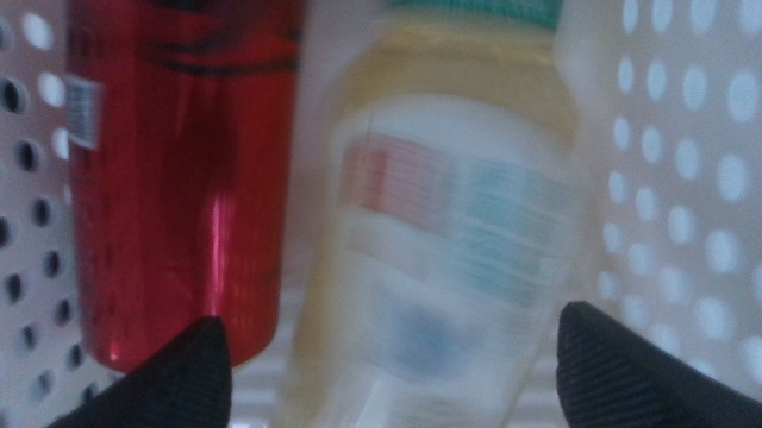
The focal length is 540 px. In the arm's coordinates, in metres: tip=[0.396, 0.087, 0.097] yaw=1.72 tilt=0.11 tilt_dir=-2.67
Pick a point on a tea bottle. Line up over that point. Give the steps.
Tea bottle: pixel (439, 237)
Where the gripper would land: (399, 252)
Error right in the image: about 0.013 m
Error up in the image: about 0.005 m
Image right, in the arm's axes = (cos(yaw), sin(yaw)) = (cos(1.72), sin(1.72)) = (-0.149, 0.989)
Image up, in the arm's axes = (-sin(yaw), cos(yaw)) = (-0.989, -0.149)
Move = error right * image right + error up * image up = 0.013 * (-0.149, 0.989) + 0.005 * (-0.989, -0.149) = (-0.007, 0.012) m
Goal = tip + move = (0.396, 0.087) + (-0.007, 0.012) = (0.389, 0.099) m
Distance to move = sqrt((-0.007)^2 + 0.012^2) = 0.014 m
Already lined up (within 0.02 m)? 0.014 < 0.02, so yes
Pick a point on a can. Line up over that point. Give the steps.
Can: pixel (179, 178)
Where the gripper would land: (399, 252)
Error right in the image: about -0.064 m
Error up in the image: about 0.031 m
Image right, in the arm's axes = (cos(yaw), sin(yaw)) = (cos(1.72), sin(1.72)) = (-0.149, 0.989)
Image up, in the arm's axes = (-sin(yaw), cos(yaw)) = (-0.989, -0.149)
Move = error right * image right + error up * image up = -0.064 * (-0.149, 0.989) + 0.031 * (-0.989, -0.149) = (-0.021, -0.068) m
Goal = tip + move = (0.396, 0.087) + (-0.021, -0.068) = (0.375, 0.019) m
Distance to move = sqrt((-0.021)^2 + (-0.068)^2) = 0.071 m
Already lined up (within 0.02 m)? 0.071 >= 0.02, so no
